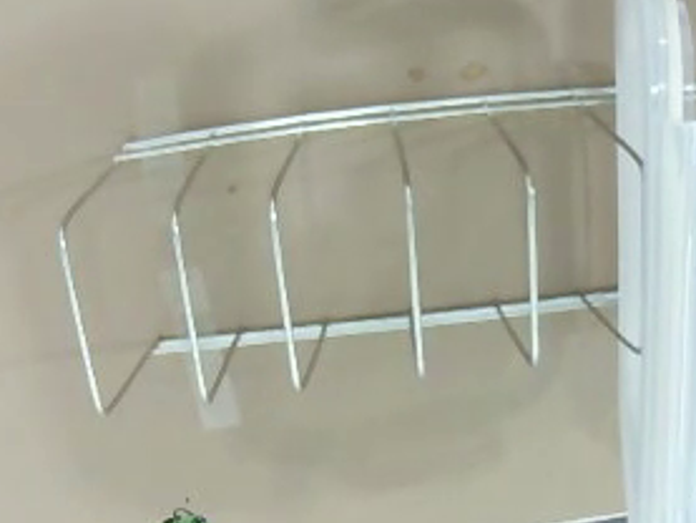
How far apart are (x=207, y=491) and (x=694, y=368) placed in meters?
0.268

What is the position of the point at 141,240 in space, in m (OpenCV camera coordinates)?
(-0.089, -0.010, 0.388)

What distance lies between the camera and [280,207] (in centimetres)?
38.3

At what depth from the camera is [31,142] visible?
375 millimetres

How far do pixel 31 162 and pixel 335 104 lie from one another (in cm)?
13.2

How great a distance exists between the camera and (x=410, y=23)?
360mm

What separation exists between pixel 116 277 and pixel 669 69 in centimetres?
25.9

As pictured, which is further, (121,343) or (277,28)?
(121,343)

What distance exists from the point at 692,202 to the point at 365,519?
269 mm

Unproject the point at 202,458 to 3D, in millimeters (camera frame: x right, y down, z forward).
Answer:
(-70, 90, 420)

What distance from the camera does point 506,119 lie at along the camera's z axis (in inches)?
14.51

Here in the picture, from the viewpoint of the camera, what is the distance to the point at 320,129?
0.370 meters

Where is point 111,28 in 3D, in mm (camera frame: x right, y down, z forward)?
(-98, -95, 361)

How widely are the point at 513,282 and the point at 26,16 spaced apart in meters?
0.237

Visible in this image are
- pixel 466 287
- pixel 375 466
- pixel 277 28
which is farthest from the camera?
pixel 375 466

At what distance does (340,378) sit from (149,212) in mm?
111

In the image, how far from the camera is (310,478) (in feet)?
1.384

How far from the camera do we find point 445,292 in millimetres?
393

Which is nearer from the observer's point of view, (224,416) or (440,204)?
(440,204)

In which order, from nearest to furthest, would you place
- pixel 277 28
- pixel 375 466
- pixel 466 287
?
pixel 277 28, pixel 466 287, pixel 375 466

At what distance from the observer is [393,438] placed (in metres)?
0.415

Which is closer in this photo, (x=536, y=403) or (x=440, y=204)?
(x=440, y=204)

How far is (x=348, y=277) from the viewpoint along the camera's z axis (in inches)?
15.40
